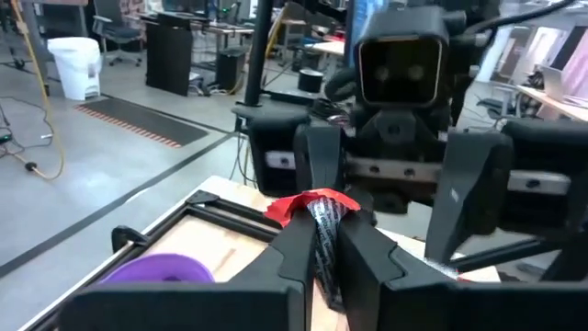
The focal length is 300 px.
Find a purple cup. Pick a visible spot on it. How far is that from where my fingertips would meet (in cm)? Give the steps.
Where the fingertips would meet: at (324, 220), depth ≈ 11.0 cm
Purple cup: at (158, 267), depth ≈ 44.2 cm
Ahead = object depth − fingertip depth = 44.2 − 11.0 = 33.2 cm
Right of the fingertips ≈ -21.6 cm
Down from the fingertips ≈ 12.8 cm
Total distance = √(ahead² + right² + down²) = √(33.2² + (-21.6)² + 12.8²) = 41.6 cm
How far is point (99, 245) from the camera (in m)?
1.65
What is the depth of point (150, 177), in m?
2.32
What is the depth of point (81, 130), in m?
2.81
